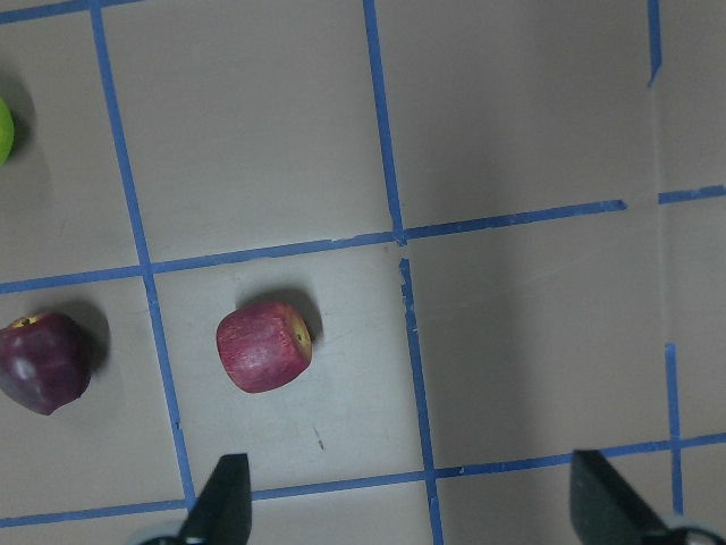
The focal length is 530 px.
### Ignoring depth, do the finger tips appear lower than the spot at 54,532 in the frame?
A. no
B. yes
A.

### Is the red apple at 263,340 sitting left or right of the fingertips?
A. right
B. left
B.

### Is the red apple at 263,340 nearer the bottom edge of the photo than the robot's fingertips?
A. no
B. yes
A.

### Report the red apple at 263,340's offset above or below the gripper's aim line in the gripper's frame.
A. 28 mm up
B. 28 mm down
B.

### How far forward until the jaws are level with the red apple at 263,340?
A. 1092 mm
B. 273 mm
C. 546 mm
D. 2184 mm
B.

